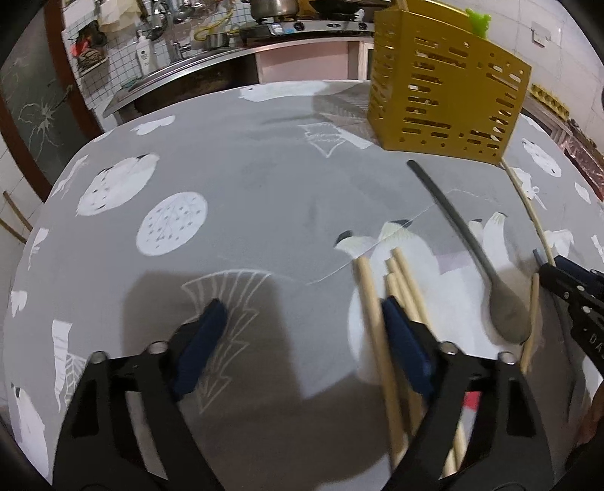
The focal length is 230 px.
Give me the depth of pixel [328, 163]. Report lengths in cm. I'd estimate 17.8 cm.
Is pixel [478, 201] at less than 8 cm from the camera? no
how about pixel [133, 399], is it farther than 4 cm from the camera yes
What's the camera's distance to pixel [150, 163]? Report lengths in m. Roughly 0.202 m.
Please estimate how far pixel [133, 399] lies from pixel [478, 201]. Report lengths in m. Straight line: 0.279 m.
